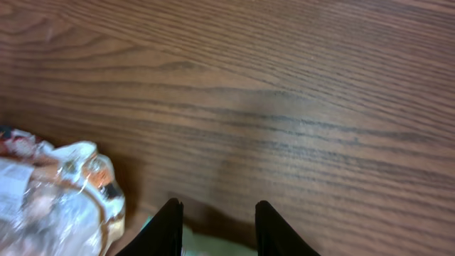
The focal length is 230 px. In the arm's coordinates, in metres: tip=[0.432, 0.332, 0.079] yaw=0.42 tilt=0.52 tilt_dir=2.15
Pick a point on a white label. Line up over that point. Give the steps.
White label: pixel (16, 171)
Where the gripper would land: (235, 181)
Offset right in the picture ≈ -0.157 m
Offset up in the picture ≈ 0.008 m
Picture right, in the arm's axes = (cos(yaw), sin(yaw)) = (cos(0.42), sin(0.42)) = (0.913, 0.408)
Picture up, in the arm's axes = (-sin(yaw), cos(yaw)) = (-0.408, 0.913)
Move = offset right × picture right + offset up × picture up = -0.157 × (0.913, 0.408) + 0.008 × (-0.408, 0.913) = (-0.147, -0.057) m
Target = tip + move = (0.432, 0.332) + (-0.147, -0.057) = (0.285, 0.275) m
Distance to move = √((-0.147)² + (-0.057)²) = 0.158 m
Lined up before moving (within 0.02 m)? 0.158 ≥ 0.02, so no
